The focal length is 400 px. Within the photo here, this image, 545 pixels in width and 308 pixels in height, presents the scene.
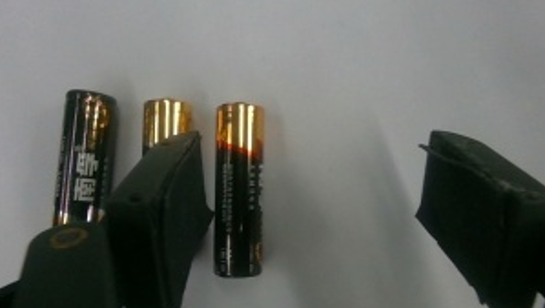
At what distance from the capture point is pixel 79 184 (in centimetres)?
11.5

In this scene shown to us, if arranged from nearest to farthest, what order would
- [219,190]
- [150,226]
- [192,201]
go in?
1. [150,226]
2. [192,201]
3. [219,190]

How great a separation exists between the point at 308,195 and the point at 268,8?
0.063 m

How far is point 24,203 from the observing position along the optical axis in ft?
0.424

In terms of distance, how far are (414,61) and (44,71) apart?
0.398 ft

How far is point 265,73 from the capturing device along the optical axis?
13.0cm

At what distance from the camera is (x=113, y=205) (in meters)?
0.069

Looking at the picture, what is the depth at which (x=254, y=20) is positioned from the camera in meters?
0.132

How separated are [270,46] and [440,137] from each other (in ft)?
0.206

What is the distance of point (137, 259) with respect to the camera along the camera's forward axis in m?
0.071

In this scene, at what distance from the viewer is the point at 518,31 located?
127 mm

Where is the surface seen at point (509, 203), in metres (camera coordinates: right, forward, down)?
(0.043, 0.069, 0.009)

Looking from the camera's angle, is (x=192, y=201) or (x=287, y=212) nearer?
(x=192, y=201)

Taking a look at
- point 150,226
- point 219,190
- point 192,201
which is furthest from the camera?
point 219,190

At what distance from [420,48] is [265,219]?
2.93 inches

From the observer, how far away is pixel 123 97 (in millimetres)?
131

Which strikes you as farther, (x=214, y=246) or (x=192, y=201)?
(x=214, y=246)

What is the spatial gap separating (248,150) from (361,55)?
0.049 m

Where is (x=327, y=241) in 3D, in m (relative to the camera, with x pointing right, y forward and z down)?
(0.017, 0.123, 0.027)

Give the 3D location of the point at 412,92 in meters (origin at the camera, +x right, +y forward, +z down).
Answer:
(0.045, 0.127, -0.020)

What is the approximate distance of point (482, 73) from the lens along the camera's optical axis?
126 millimetres

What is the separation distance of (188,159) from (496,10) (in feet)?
0.363
